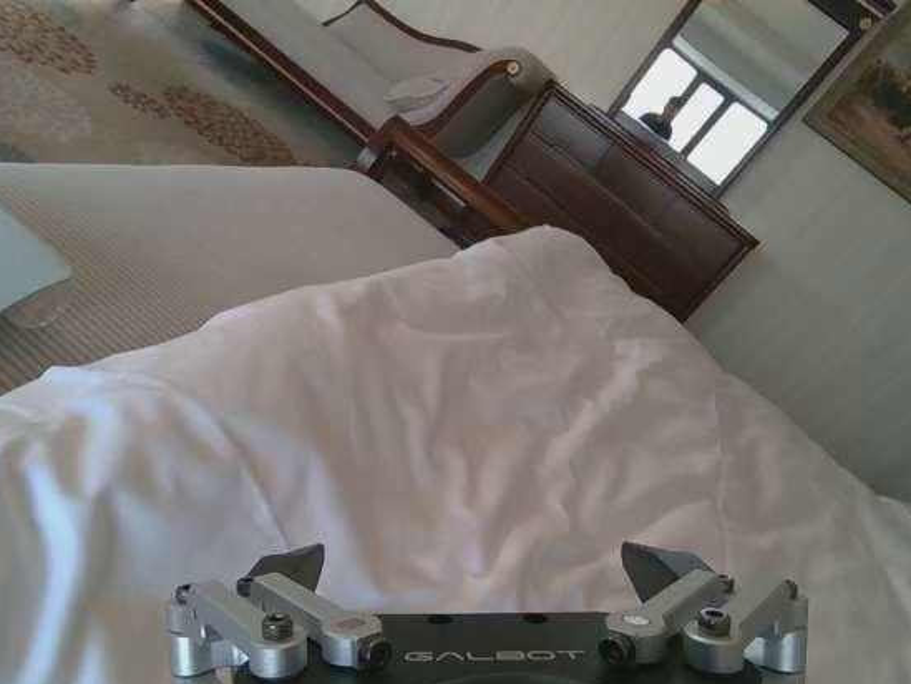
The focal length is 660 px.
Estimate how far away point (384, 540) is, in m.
0.406
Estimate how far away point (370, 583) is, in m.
0.373
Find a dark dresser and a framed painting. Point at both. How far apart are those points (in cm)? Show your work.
Dark dresser: at (574, 173), depth ≈ 291.9 cm
Framed painting: at (891, 112), depth ≈ 284.6 cm
Difference in the image plane ≈ 140.2 cm
Depth difference = 291.9 - 284.6 = 7.3 cm
Straight-line distance = √(difference in the image plane² + depth difference²) = √(140.2² + 7.3²) = 140.4 cm
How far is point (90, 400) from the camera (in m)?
0.317
